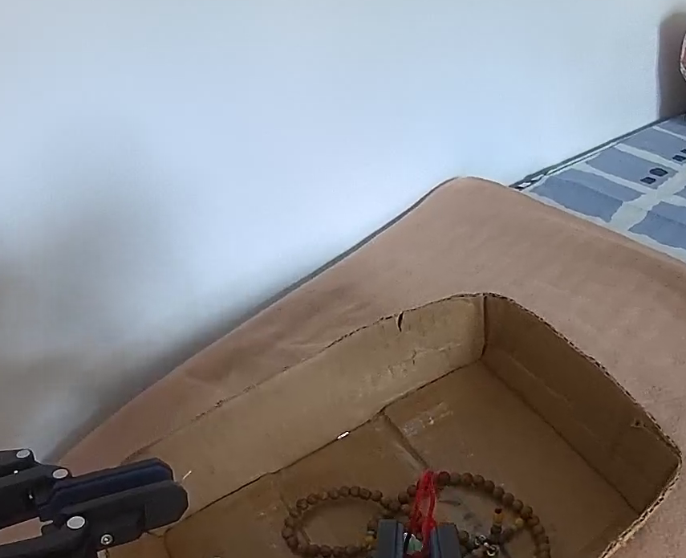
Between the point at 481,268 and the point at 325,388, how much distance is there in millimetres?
212

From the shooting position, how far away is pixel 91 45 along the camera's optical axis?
0.283 m

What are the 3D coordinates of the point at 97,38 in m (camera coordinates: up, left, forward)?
(0.175, 0.170, 0.283)

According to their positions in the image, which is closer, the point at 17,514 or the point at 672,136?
the point at 17,514

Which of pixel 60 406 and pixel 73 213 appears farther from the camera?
pixel 60 406

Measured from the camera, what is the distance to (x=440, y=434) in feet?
0.919

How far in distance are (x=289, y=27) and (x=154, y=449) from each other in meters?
0.326

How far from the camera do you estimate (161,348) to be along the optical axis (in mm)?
400

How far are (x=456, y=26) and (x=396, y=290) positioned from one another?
29.6cm

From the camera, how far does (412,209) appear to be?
0.527 m

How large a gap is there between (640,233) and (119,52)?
0.513 m

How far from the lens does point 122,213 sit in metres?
0.344

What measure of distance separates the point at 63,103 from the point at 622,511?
0.431 meters

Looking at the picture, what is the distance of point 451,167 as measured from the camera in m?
0.544

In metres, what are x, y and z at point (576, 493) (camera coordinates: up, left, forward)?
(-0.114, -0.129, 0.231)

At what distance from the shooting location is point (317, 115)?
419mm

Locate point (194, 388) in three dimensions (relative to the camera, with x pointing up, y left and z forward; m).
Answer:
(-0.080, 0.116, 0.364)

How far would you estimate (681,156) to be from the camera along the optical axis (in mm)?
681

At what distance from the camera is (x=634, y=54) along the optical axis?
2.334 ft

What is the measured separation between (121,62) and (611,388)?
0.371 metres

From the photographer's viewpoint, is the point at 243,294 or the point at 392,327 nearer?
the point at 392,327

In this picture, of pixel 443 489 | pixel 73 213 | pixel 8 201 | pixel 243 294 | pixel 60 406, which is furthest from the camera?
pixel 243 294

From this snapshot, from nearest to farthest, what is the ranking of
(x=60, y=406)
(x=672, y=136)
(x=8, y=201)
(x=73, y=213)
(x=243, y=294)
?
1. (x=8, y=201)
2. (x=73, y=213)
3. (x=60, y=406)
4. (x=243, y=294)
5. (x=672, y=136)
